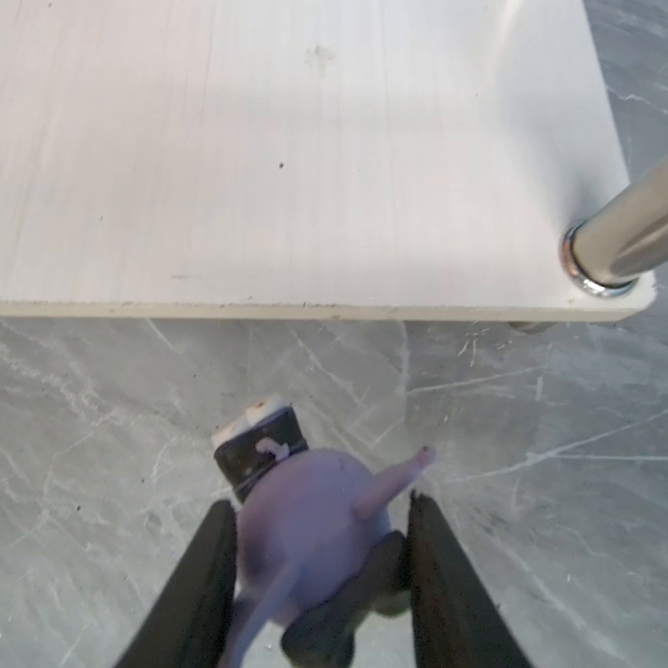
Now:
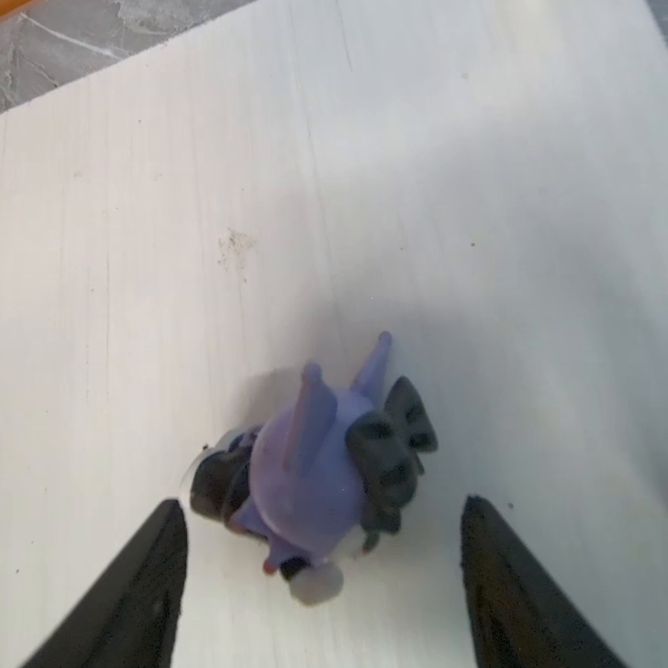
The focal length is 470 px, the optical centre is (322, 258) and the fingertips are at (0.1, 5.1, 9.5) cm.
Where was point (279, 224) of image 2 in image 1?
[354, 52]
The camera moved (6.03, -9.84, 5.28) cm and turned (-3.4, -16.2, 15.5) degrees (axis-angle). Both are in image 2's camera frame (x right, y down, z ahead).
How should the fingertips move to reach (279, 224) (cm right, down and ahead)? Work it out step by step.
Same point in image 1: (354, 52)
Lens distortion: small, but non-square pixels can throw off triangulation
Depth by eye ≈ 14.7 cm
Right of the camera = (x - centre x) · depth / focal length = (279 - 322) · 14.7 / 470 = -1.3 cm
Down from the camera = (y - centre y) · depth / focal length = (224 - 258) · 14.7 / 470 = -1.1 cm
From the fingertips = (right, down, depth) - fingertips = (-1.3, -1.1, 14.7) - (0.1, 5.1, 9.5) = (-1.4, -6.2, 5.2) cm
If I closed now, would that point be between the fingertips? no
